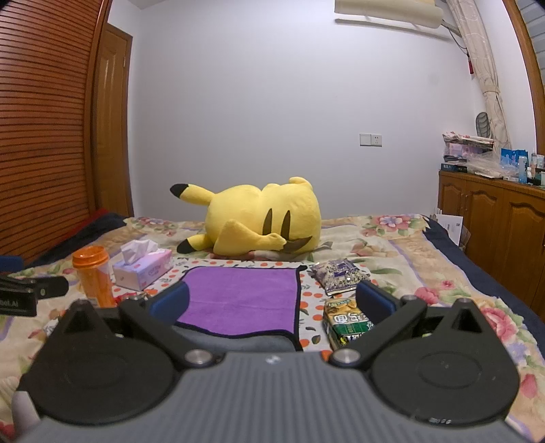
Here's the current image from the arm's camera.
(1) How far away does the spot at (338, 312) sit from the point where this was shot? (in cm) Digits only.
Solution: 39.6
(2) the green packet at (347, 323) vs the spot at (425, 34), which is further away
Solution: spot at (425, 34)
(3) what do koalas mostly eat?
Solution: koalas mostly eat eucalyptus leaves.
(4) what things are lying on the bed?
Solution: yellow plush toy, tissue box, orange container, purple mat, two packets
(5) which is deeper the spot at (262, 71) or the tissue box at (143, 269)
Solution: spot at (262, 71)
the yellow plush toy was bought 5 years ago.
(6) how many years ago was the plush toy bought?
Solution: it was bought 5 years ago.
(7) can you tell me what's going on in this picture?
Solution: a black robot gripper is reaching over a flowery bedspread with a few household things laid out on it, in a room with pale walls.
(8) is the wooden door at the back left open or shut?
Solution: it looks shut
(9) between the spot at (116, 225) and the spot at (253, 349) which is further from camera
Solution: spot at (116, 225)
